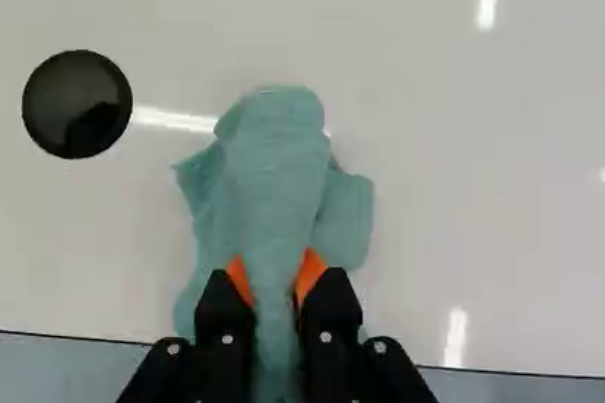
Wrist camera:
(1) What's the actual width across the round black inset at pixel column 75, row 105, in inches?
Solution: Probably around 3.5 inches.
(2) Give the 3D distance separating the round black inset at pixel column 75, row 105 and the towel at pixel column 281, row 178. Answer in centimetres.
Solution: 21.8 centimetres
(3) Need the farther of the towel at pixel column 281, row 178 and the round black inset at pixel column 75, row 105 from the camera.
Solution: The round black inset is the farther one.
